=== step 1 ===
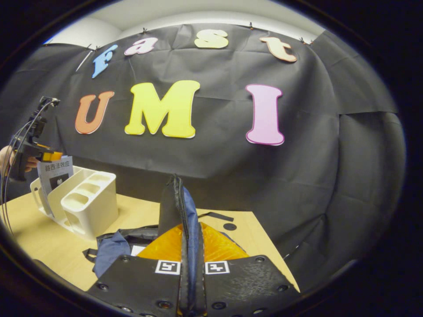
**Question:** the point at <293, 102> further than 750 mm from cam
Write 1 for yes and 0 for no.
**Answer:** 0

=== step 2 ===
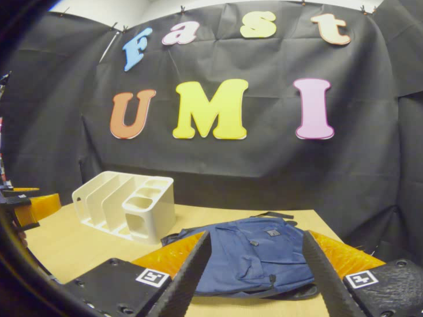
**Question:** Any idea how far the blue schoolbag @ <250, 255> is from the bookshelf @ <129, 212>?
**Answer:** About 348 mm apart.

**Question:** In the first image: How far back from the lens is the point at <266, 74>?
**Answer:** Depth: 541 mm.

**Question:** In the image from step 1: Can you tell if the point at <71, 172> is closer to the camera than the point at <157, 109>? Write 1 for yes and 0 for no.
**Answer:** 1

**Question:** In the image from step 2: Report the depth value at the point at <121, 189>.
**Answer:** Somewhere near 593 mm.

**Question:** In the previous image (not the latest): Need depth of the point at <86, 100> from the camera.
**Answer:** It's 577 mm away.

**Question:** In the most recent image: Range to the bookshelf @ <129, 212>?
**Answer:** Approximately 479 mm.

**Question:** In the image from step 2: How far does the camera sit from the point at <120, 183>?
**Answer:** The camera is 714 mm from the point at <120, 183>.

